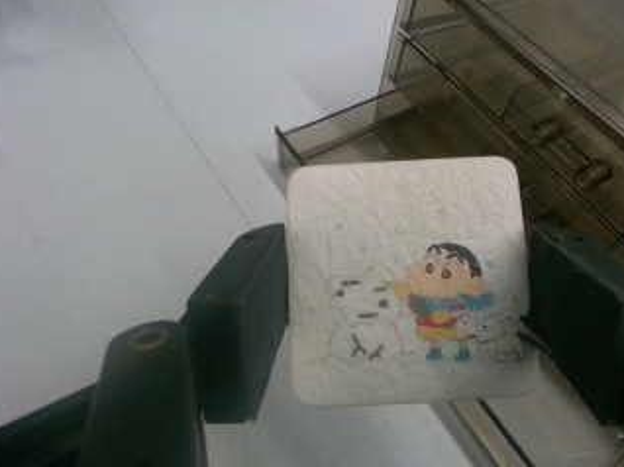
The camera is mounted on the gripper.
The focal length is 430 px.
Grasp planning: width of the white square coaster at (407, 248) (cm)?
Approximately 4.9 centimetres.
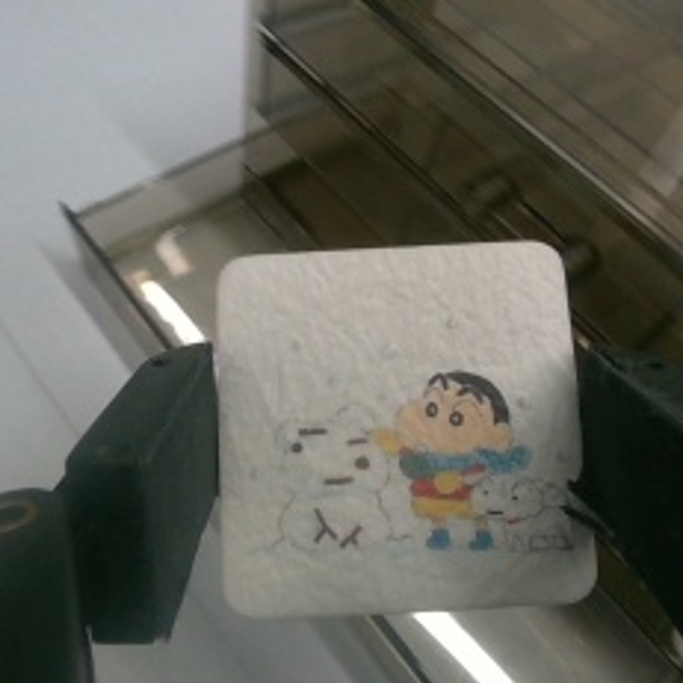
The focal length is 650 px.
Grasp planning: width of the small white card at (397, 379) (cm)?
Approximately 4.9 centimetres.
